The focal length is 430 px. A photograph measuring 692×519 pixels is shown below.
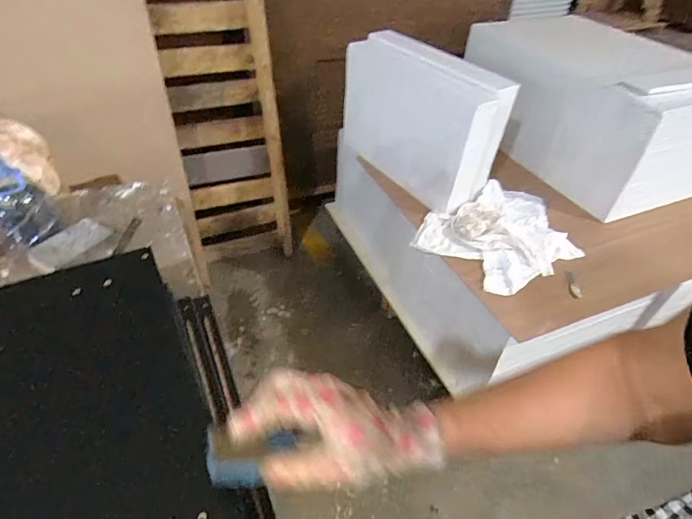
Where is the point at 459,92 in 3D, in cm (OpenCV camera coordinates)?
(34.1, -50.4, 131.9)

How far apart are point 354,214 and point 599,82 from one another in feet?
3.202

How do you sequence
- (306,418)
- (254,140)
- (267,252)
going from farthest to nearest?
(267,252), (254,140), (306,418)

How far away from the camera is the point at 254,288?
1947 mm

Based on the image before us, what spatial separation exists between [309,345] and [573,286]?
0.961 meters

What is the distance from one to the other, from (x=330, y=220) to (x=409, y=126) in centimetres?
74.7

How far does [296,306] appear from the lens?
1.783m

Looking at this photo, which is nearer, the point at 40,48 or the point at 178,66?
the point at 40,48

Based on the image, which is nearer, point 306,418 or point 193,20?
point 306,418

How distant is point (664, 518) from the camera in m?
0.240

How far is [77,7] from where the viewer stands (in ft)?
4.115

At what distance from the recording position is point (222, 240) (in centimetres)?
189.8

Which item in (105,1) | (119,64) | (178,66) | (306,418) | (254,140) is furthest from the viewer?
(254,140)

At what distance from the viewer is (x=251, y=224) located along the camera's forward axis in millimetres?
1934

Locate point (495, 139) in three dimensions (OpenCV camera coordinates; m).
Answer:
(0.497, -0.398, 1.454)

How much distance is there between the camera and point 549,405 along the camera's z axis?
1.187 feet

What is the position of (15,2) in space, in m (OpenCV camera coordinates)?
(-0.947, -0.735, 1.230)

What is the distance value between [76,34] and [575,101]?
1.673 meters

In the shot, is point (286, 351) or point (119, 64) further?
point (286, 351)

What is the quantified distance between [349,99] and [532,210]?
0.753 meters

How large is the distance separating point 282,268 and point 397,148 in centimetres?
81.3

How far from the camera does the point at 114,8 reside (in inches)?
49.32

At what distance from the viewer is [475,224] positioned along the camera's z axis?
4.428ft
